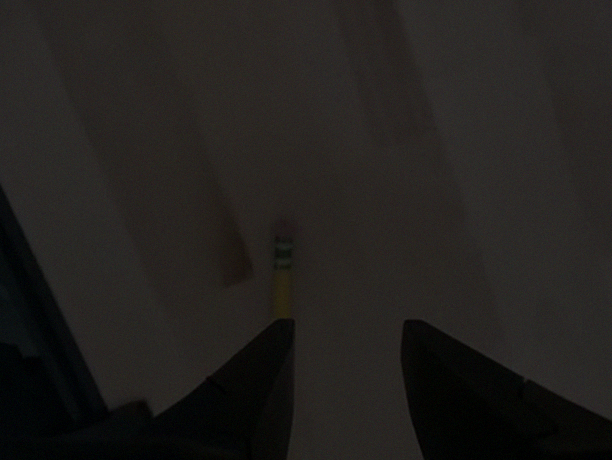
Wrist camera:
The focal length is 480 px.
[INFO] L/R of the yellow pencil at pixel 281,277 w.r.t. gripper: left
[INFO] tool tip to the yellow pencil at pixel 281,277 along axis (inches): 4
